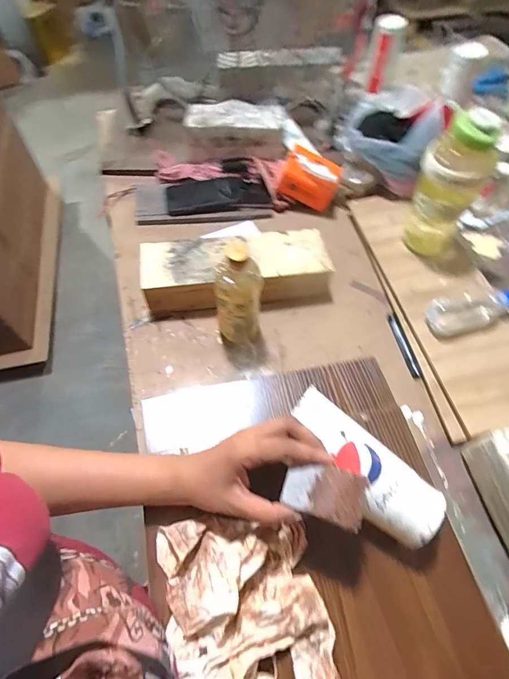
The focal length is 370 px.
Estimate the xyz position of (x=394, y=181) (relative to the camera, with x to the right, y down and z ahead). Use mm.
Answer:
(295, -334, 800)

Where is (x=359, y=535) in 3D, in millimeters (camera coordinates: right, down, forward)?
(112, 209, 397)

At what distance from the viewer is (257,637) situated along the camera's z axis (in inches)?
12.82

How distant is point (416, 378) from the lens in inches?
25.35

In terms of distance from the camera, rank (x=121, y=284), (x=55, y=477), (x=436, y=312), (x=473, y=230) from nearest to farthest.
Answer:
(x=55, y=477), (x=436, y=312), (x=121, y=284), (x=473, y=230)

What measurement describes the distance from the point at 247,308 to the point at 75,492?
345 mm

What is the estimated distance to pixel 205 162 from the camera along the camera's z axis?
3.013 feet

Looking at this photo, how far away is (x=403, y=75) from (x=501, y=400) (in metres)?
1.03

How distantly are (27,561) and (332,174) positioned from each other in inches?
33.45

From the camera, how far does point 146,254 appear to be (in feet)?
2.25

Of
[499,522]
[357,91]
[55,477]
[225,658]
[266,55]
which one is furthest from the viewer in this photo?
[266,55]

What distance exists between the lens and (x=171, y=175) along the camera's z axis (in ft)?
3.00

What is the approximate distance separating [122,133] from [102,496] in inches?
41.09

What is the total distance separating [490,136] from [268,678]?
2.393 feet

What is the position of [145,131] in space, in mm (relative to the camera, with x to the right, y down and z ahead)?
(-298, -567, 1026)

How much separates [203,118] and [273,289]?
497 millimetres

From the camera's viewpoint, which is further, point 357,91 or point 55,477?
point 357,91

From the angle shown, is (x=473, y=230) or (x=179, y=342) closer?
(x=179, y=342)

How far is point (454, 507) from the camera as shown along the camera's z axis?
1.793 ft

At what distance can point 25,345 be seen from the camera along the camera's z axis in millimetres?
1587

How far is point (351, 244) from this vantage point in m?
0.85

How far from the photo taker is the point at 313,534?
402 millimetres

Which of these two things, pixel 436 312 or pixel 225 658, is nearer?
pixel 225 658
